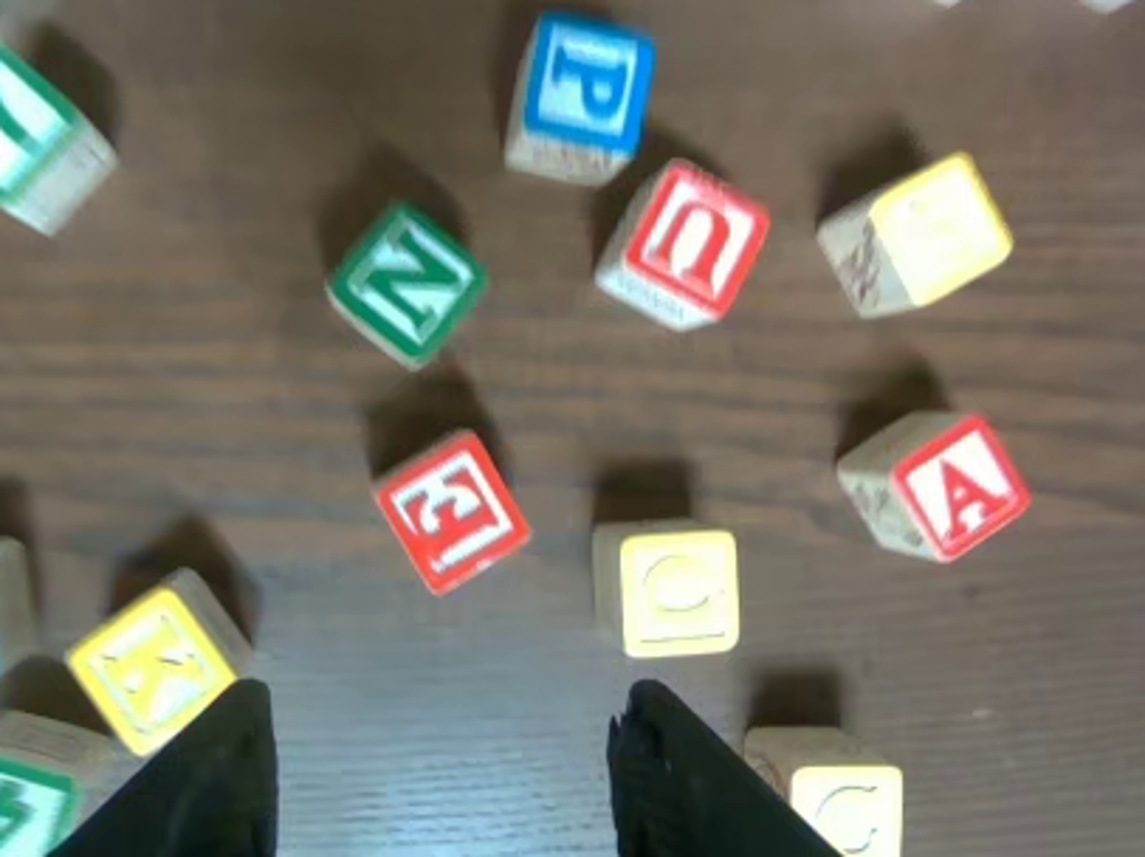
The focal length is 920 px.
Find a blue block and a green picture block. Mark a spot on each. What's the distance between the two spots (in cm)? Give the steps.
Blue block: pixel (590, 57), depth ≈ 22.9 cm
Green picture block: pixel (410, 283), depth ≈ 22.5 cm
Gap across the image ≈ 7.3 cm
Depth gap = 22.9 - 22.5 = 0.4 cm
Distance = √(gap across the image² + depth gap²) = √(7.3² + 0.4²) = 7.3 cm
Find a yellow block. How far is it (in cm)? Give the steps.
Pixel: (943, 229)
Opposite edges: (914, 179), (968, 281)
Size in the image = √((968 - 914)² + (281 - 179)²) = 115 px
True size ≈ 3.0 cm
Depth = focal length × true size / size in the image = 920 × 3.0 / 115 = 24.0 cm
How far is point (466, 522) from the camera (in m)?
0.23
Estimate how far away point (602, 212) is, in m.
0.26
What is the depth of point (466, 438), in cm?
22.5
